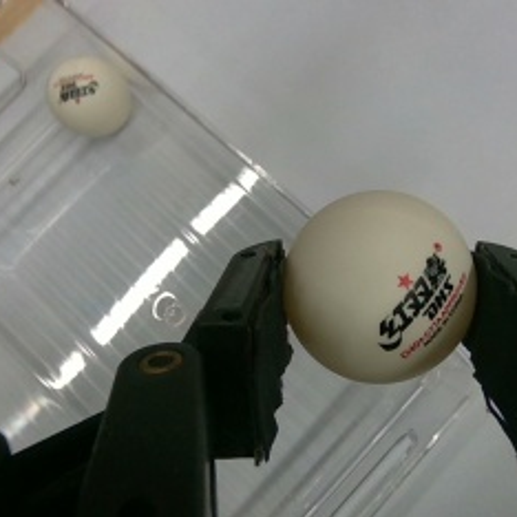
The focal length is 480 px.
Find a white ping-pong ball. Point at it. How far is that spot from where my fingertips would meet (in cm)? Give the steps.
Where the fingertips would meet: at (374, 297), depth: about 11.4 cm
White ping-pong ball: at (87, 87), depth: about 23.5 cm
Ahead = object depth - fingertip depth = 23.5 - 11.4 = 12.1 cm
Right of the fingertips: about -13.1 cm
Down from the fingertips: about -9.5 cm
Straight-line distance = sqrt(ahead^2 + right^2 + down^2) = sqrt(12.1^2 + (-13.1)^2 + (-9.5)^2) = 20.2 cm
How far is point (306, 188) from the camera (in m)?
0.27
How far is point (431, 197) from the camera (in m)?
0.27
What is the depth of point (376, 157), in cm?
26.8
